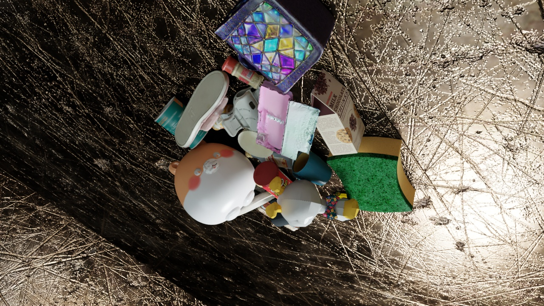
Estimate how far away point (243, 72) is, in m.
0.997
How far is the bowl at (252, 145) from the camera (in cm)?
118.3
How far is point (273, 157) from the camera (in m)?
1.223
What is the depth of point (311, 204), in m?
1.100
